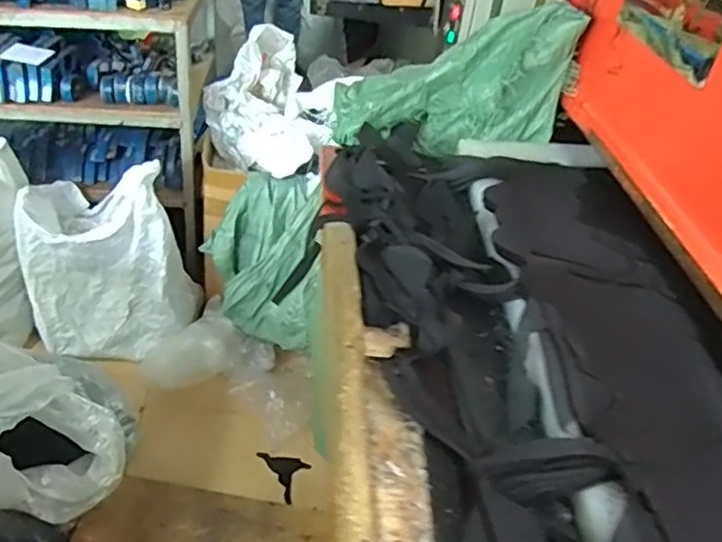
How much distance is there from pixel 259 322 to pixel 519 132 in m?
1.045

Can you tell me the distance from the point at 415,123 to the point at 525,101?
202 mm

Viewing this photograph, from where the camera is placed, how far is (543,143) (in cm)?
122.1

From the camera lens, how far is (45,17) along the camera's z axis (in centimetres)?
164.4

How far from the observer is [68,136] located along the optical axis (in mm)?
2156

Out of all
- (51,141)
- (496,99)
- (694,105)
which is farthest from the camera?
(51,141)

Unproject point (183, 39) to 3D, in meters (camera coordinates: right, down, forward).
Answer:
(-0.529, -0.691, 1.884)

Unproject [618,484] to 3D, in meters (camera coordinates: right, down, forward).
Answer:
(0.234, 0.197, 0.643)

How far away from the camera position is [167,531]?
1490 mm

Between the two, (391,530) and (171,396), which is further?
(171,396)

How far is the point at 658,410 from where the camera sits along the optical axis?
2.291 feet

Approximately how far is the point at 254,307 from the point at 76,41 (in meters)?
1.048

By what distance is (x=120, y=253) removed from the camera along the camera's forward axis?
1933 mm

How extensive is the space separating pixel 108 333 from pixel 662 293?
1.653 meters

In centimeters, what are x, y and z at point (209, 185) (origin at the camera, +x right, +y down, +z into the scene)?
(-47.7, -26.9, 200.5)

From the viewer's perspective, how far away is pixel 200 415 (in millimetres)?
1917

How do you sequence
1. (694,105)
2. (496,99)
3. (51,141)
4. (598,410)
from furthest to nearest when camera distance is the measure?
(51,141), (496,99), (694,105), (598,410)

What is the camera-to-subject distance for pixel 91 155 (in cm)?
209.0

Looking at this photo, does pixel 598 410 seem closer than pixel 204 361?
Yes

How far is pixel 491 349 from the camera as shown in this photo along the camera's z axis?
0.852 meters

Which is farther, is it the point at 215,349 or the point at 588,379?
the point at 215,349

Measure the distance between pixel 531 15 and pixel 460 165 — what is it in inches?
11.29

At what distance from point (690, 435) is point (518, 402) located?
160 mm
